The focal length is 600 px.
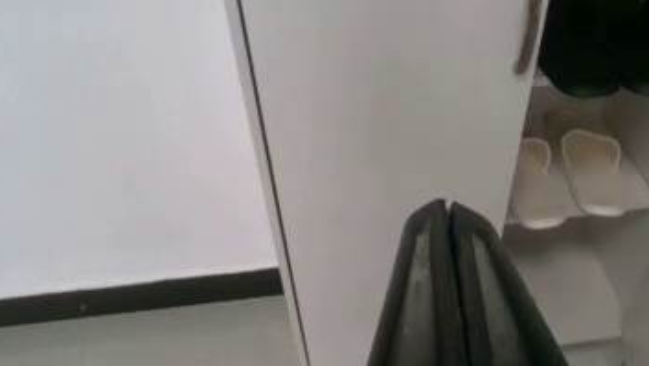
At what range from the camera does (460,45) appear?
0.575m

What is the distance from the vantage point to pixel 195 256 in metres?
1.205

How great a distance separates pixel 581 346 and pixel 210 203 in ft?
2.461

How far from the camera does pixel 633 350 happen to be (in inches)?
39.05

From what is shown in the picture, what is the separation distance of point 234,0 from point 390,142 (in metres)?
0.220

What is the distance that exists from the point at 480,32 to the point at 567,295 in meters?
0.669

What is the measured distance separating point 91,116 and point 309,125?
0.499m

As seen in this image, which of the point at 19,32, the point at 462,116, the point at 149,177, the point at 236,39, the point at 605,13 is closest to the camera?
the point at 236,39

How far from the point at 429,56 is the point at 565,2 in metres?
0.303

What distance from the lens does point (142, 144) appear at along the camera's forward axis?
1.022 m

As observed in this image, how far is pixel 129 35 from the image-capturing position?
90.3 cm

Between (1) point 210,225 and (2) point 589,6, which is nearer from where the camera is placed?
(2) point 589,6

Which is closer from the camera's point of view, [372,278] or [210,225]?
[372,278]

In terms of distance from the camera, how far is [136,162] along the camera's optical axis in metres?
1.046

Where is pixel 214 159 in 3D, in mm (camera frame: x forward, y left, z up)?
(1051, 181, 37)

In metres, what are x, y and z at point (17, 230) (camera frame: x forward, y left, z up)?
(1.129, 0.537, -0.088)

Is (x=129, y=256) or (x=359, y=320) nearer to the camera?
(x=359, y=320)

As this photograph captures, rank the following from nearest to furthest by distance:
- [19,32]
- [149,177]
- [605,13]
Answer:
1. [605,13]
2. [19,32]
3. [149,177]

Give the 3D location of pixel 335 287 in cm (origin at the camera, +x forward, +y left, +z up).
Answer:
(80.6, -1.5, -14.1)

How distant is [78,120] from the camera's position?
98.8 centimetres

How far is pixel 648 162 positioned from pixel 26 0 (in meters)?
0.913

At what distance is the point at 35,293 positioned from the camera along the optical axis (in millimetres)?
1238

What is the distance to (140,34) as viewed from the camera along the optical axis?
0.902 meters
